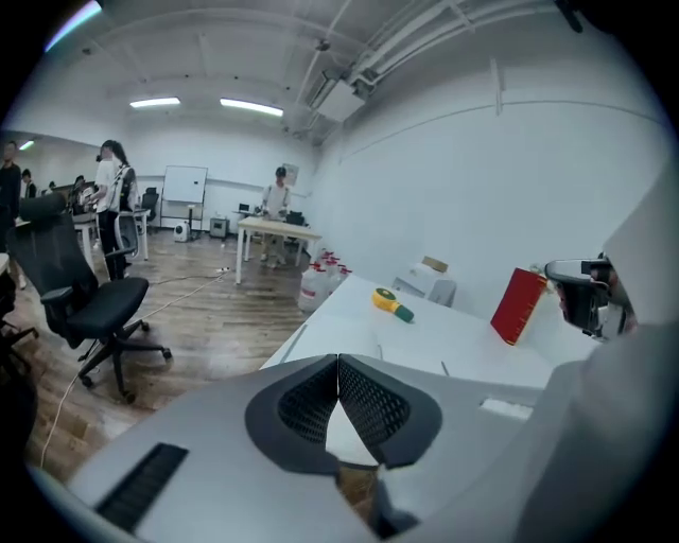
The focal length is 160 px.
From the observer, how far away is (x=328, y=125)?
289.8 cm

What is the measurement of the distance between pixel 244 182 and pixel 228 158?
2.456 ft

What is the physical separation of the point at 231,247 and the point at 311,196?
7.551 feet

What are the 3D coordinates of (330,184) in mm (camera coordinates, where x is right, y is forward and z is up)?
(-190, 2921, 1740)

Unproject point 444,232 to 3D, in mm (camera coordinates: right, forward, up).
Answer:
(737, 1015, 284)

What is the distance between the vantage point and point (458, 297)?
35.37 inches

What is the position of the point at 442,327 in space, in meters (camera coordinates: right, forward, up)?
(0.333, 0.458, -0.177)

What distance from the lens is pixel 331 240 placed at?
2.645 meters

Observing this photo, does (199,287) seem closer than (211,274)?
Yes

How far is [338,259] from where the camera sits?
7.206ft

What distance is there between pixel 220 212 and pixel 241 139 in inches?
75.63

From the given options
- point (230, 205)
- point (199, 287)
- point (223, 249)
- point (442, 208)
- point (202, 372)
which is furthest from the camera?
point (230, 205)

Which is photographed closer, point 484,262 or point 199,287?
point 484,262

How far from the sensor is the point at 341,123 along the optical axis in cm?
269.6

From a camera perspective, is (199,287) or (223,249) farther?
(223,249)

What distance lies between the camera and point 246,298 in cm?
163.0

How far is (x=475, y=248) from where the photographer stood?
32.13 inches

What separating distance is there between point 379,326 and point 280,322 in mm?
1292

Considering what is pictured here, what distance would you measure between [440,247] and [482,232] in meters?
0.302

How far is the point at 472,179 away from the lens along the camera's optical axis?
31.68 inches

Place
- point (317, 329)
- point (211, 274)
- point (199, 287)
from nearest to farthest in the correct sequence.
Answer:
point (317, 329) < point (199, 287) < point (211, 274)

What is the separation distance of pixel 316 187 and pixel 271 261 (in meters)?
2.157

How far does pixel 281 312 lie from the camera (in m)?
1.598
